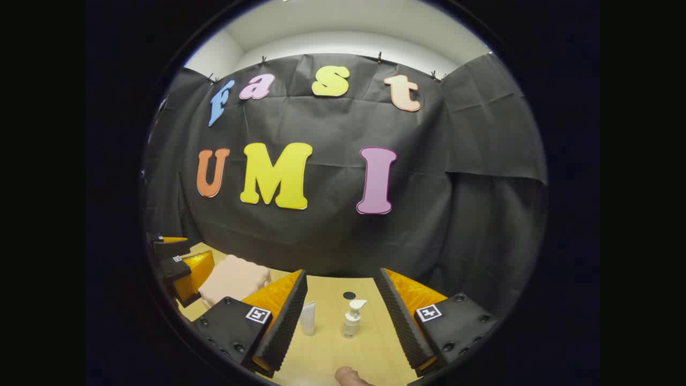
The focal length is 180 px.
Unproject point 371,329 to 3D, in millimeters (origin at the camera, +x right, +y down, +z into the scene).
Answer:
(106, 466, 461)

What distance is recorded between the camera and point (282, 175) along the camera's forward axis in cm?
73.0

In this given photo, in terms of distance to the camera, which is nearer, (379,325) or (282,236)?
(379,325)

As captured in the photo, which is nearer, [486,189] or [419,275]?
[486,189]

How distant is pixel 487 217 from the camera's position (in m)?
0.59

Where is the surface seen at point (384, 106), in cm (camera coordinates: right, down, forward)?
(21.1, -55.3, 69.0)

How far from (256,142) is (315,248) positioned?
634 millimetres

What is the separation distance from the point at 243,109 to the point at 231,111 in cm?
8.4

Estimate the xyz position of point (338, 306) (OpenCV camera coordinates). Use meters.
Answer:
(-0.006, 0.431, 0.592)

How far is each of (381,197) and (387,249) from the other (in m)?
0.29

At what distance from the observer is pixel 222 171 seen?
728 millimetres

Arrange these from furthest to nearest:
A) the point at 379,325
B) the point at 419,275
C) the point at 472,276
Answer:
the point at 419,275, the point at 472,276, the point at 379,325

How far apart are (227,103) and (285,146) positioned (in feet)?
1.77

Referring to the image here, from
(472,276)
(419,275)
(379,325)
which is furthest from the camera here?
(419,275)

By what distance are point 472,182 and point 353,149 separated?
60.9 cm

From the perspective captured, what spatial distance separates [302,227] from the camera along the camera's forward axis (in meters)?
0.77

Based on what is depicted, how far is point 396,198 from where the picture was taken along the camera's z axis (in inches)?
30.35

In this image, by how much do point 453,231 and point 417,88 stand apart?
0.90 metres

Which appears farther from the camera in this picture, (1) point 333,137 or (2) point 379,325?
(1) point 333,137

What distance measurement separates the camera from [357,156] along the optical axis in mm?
724

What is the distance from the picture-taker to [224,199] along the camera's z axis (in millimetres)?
752

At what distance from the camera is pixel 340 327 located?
0.47 meters

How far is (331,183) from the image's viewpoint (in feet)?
2.42
